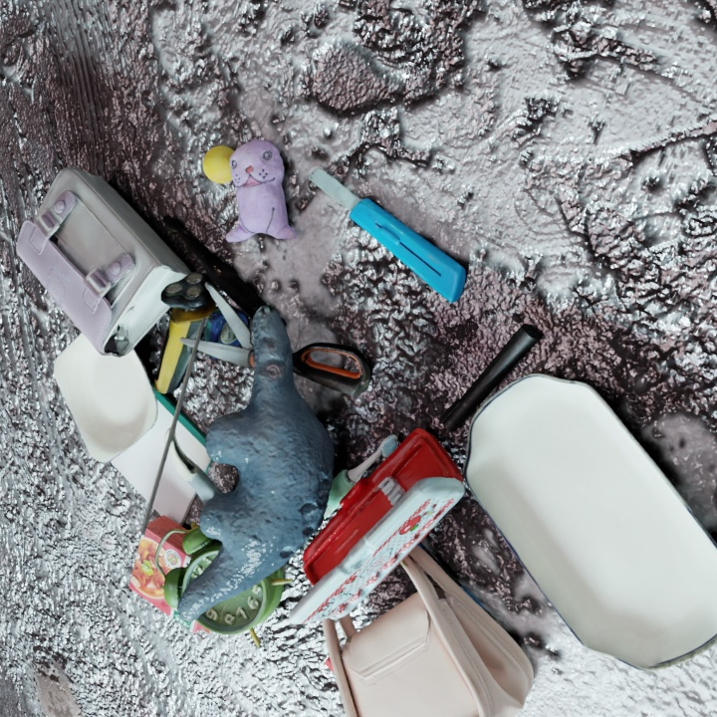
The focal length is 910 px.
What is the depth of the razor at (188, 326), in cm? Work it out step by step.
Edges: (187, 275), (177, 387)
Real span parallel to the image plane ≈ 13.4 cm
Span in pixels = √((187 - 177)² + (387 - 275)²) = 112 px
Depth = focal length × real span / span in pixels = 910 × 13.4 / 112 = 108.9 cm
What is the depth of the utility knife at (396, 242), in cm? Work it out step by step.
Edges: (310, 174), (462, 290)
Real span parallel to the image plane ≈ 18.6 cm
Span in pixels = √((462 - 310)² + (290 - 174)²) = 191 px
Depth = focal length × real span / span in pixels = 910 × 18.6 / 191 = 88.6 cm
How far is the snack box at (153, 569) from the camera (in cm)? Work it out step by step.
Edges: (173, 520), (149, 602)
Real span parallel to the image plane ≈ 10.9 cm
Span in pixels = √((173 - 149)² + (602 - 520)²) = 85 px
Depth = focal length × real span / span in pixels = 910 × 10.9 / 85 = 116.7 cm
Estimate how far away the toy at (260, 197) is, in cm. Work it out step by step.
Edges: (260, 139), (260, 234)
Real span parallel to the image plane ≈ 10.0 cm
Span in pixels = 234 - 139 = 95 px
Depth = focal length × real span / span in pixels = 910 × 10.0 / 95 = 95.8 cm
